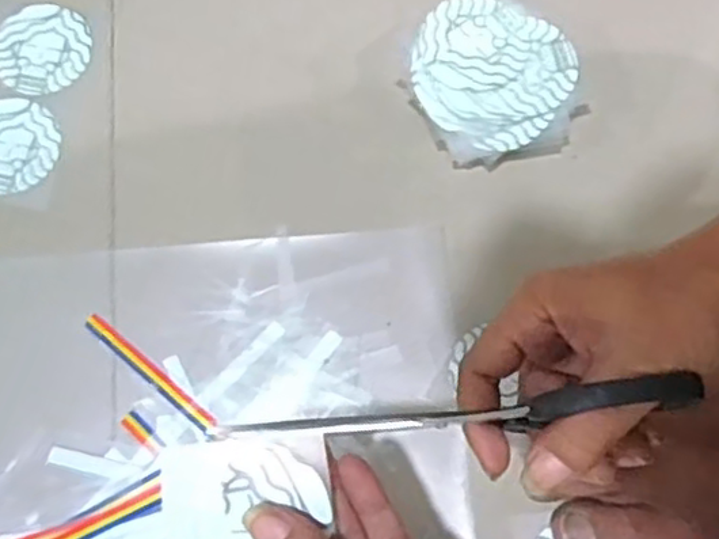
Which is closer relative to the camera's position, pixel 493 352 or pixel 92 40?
pixel 493 352

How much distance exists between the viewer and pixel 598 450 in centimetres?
33.9

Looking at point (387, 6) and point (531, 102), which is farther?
point (387, 6)

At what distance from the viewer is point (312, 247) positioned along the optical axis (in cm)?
52.9

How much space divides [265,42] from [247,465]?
1.022ft

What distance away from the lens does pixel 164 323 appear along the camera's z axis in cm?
52.2

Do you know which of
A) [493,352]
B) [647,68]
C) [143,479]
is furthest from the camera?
[647,68]

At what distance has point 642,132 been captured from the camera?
551mm

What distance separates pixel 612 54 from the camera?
0.561 meters

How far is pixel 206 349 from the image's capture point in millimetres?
517

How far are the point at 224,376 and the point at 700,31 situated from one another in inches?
15.25

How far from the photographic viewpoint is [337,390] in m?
0.508

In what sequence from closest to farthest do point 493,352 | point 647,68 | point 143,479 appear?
point 493,352
point 143,479
point 647,68

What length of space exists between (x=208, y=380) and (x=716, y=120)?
0.364 metres

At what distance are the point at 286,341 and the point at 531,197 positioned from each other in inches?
7.07

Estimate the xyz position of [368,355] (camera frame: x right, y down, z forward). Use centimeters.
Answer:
(0.5, 5.2, 51.4)

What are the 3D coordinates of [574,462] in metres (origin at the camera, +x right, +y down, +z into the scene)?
(0.086, 0.077, 0.340)

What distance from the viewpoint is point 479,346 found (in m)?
0.385

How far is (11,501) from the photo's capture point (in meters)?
0.495

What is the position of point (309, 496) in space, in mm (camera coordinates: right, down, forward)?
(-21, 96, 358)

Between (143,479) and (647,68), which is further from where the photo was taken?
(647,68)

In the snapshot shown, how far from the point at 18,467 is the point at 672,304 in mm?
381

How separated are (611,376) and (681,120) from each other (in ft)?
0.907
